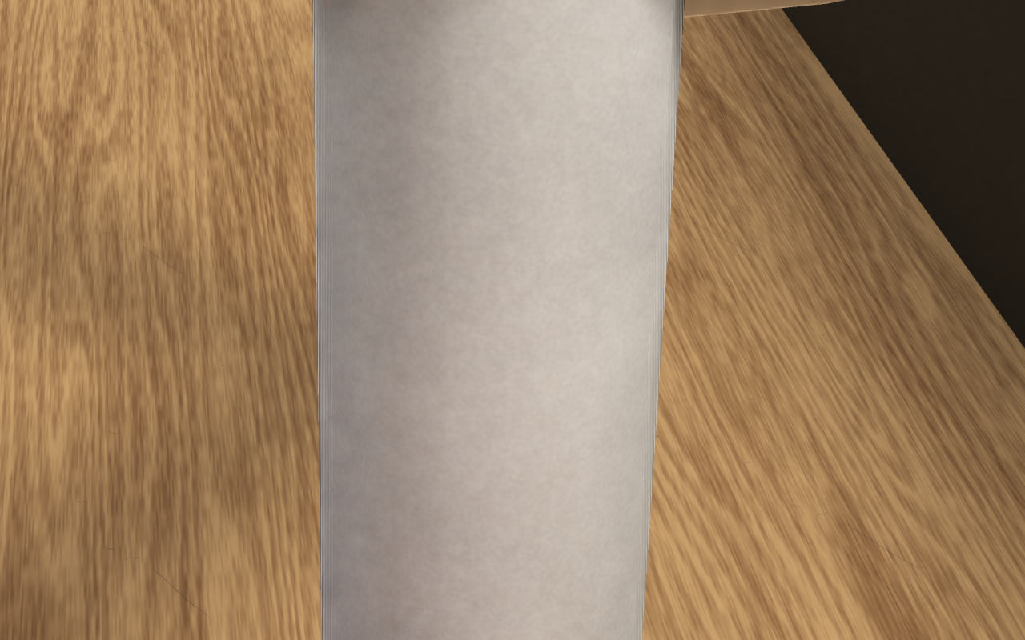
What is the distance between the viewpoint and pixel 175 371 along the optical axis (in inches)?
35.62

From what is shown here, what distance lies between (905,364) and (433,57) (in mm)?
664

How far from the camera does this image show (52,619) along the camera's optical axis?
2.489 feet

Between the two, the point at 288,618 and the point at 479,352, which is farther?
the point at 288,618

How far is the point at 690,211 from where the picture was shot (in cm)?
104.7

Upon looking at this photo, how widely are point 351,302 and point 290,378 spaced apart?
0.59 meters

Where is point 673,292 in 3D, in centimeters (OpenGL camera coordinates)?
(6.9, 1.2, -97.7)

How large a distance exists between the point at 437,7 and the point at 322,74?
2.7cm

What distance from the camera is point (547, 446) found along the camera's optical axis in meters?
0.32

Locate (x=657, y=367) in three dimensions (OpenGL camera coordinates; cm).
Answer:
(2.1, -0.7, -33.3)

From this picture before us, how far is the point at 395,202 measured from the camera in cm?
30.0

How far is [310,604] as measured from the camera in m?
0.77

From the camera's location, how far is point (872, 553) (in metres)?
0.81

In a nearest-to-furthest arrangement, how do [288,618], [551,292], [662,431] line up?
[551,292] → [288,618] → [662,431]

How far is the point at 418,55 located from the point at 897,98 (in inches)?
32.55

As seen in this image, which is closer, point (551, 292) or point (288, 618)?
point (551, 292)

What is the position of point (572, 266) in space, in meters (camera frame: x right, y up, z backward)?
(0.008, 0.007, -0.303)

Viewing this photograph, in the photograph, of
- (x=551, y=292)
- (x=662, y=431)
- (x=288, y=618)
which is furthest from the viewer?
(x=662, y=431)

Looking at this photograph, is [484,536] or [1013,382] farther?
[1013,382]

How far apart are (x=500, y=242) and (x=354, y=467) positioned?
46 mm

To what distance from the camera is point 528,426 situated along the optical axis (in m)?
0.31

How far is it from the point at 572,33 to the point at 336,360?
6.3 cm

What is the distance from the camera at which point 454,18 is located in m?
0.28
